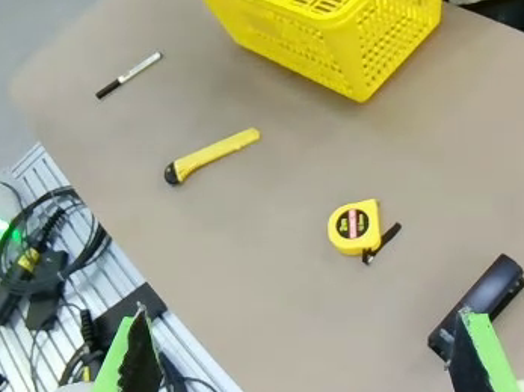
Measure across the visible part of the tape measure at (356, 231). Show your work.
Physical size ≈ 6.3 cm
Endpoints: (338, 250), (378, 211)
Size in pixels = √((378 − 338)² + (250 − 211)²) = 56 px
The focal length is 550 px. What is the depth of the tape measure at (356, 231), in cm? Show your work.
Distance from the camera = focal length × physical size ÷ size in pixels = 550 × 6.3 ÷ 56 = 61.9 cm
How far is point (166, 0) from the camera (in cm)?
104.4
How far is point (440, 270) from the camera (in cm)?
56.9
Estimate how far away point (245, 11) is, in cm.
71.1
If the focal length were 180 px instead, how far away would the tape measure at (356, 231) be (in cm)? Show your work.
Distance from the camera = focal length × physical size ÷ size in pixels = 180 × 6.3 ÷ 56 = 20.2 cm
